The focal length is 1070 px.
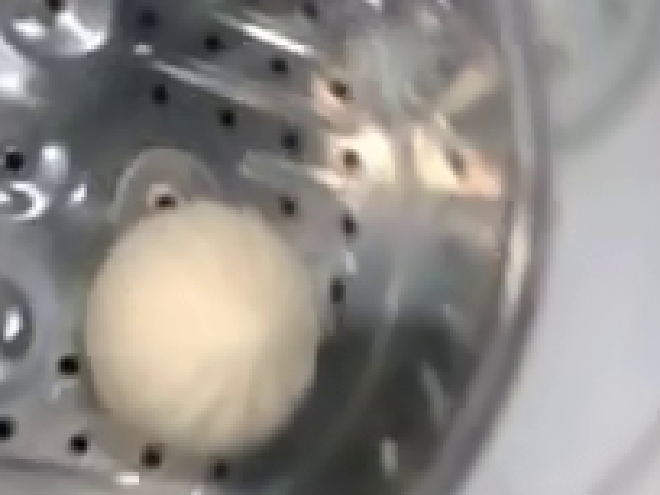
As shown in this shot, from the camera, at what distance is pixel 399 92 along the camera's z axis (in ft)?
1.19

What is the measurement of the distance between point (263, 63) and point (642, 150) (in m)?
0.36

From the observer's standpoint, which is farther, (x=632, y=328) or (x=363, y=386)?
(x=632, y=328)

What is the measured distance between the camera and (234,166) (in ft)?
1.15

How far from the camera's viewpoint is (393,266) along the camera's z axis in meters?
0.36

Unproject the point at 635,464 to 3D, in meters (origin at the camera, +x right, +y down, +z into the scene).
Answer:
(0.176, 0.126, 0.624)

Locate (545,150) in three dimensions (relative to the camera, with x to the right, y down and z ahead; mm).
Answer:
(65, -29, 335)

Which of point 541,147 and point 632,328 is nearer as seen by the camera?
point 541,147

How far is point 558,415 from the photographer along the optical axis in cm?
60.5

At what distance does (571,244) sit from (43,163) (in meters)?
0.37

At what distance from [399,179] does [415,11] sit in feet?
0.18

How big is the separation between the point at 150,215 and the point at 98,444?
7.4 centimetres

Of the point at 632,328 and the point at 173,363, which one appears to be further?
the point at 632,328

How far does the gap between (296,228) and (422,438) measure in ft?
0.28

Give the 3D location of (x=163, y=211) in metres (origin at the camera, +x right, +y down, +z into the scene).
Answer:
(-0.050, -0.010, 0.317)

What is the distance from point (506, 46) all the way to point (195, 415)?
146mm

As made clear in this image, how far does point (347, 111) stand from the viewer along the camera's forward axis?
1.201 ft

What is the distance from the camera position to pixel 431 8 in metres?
0.35

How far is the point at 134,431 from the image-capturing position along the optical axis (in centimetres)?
33.2

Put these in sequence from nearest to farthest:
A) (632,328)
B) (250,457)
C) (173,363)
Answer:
(173,363)
(250,457)
(632,328)

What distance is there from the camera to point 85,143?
331mm

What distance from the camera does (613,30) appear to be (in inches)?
24.92

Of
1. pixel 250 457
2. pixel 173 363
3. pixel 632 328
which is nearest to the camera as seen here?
pixel 173 363
